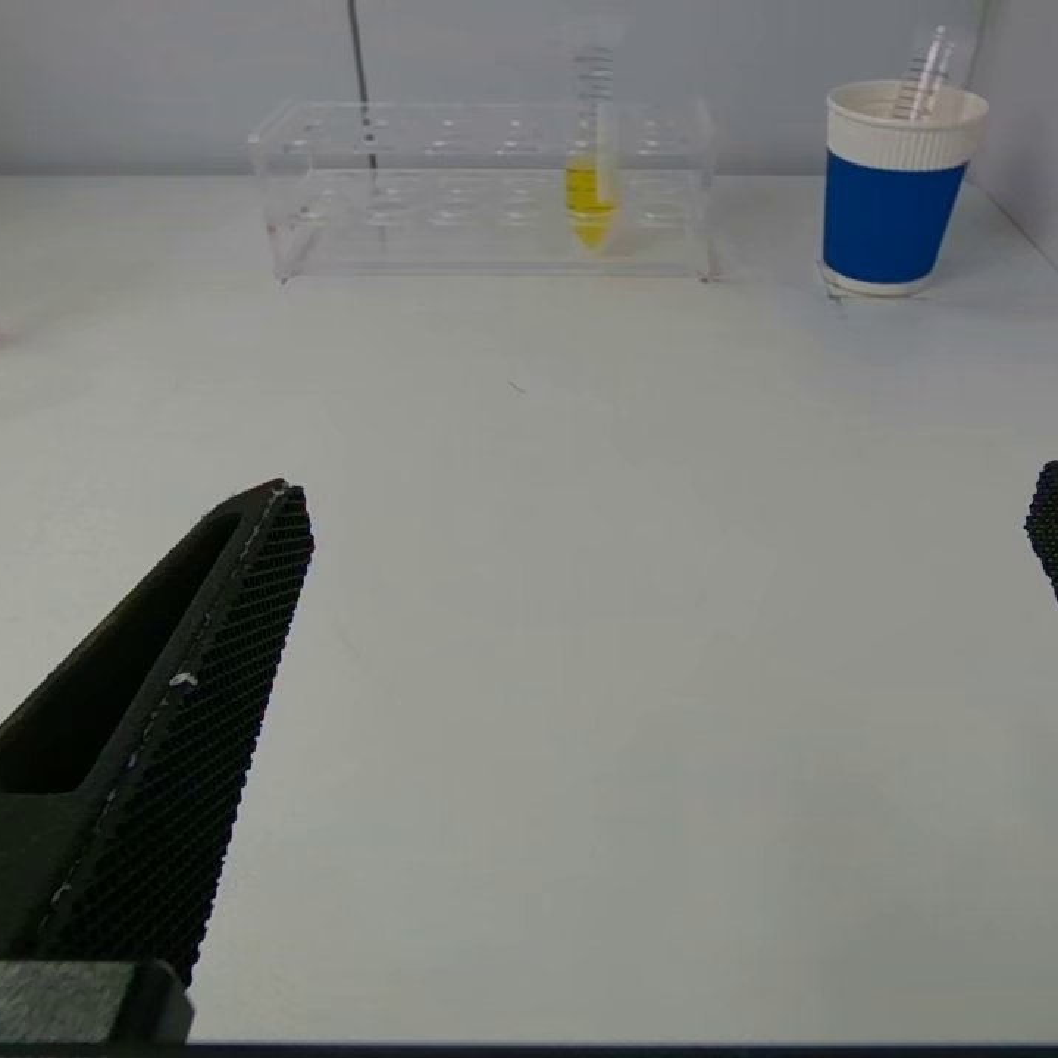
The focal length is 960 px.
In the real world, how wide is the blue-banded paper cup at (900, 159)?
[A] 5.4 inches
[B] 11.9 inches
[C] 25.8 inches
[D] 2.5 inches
[D] 2.5 inches
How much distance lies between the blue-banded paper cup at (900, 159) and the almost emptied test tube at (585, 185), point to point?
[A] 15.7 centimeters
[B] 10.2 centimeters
[A] 15.7 centimeters
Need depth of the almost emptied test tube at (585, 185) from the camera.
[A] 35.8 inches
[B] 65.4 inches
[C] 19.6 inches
[C] 19.6 inches
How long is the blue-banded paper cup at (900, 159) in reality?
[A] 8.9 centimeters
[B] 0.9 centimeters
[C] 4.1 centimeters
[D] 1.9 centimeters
[A] 8.9 centimeters
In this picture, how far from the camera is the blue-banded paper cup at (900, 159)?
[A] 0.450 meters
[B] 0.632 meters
[A] 0.450 meters
